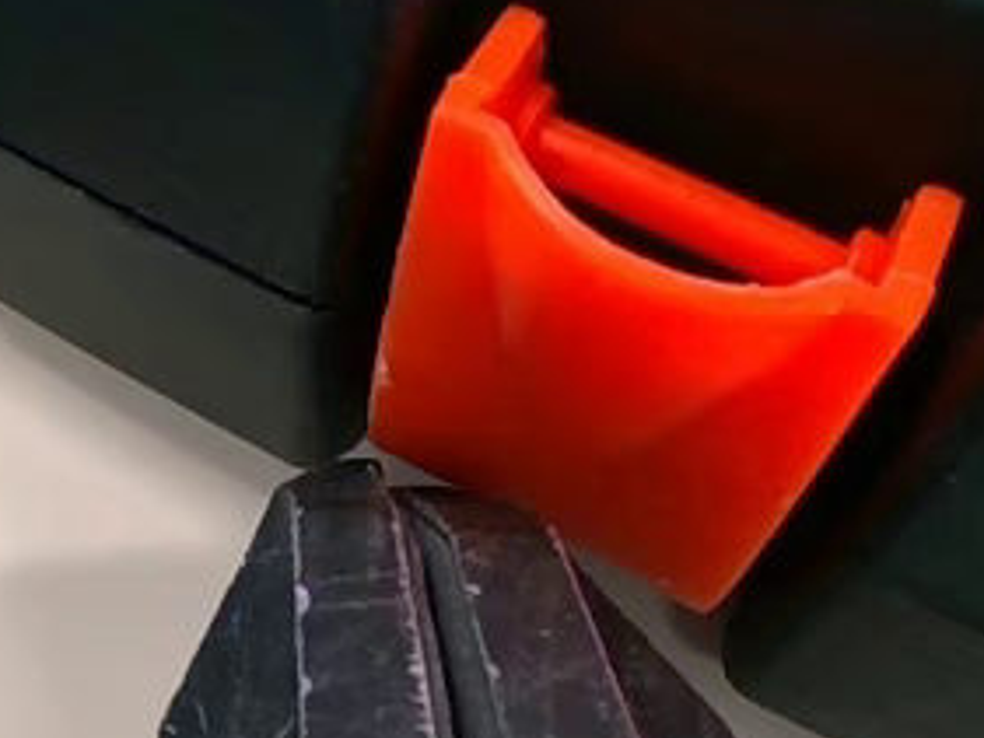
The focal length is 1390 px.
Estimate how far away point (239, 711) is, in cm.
6.9
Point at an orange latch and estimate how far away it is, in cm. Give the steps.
Position in the image: (660, 344)
Edges: (409, 221), (855, 415)
Span in the image = sqrt((855 - 409)^2 + (415 - 221)^2) = 486 px
Physical span ≈ 2.6 cm
Depth = focal length * physical span / span in the image = 1390 * 2.6 / 486 = 7.4 cm
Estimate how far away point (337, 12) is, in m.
0.073
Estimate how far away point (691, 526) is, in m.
0.085
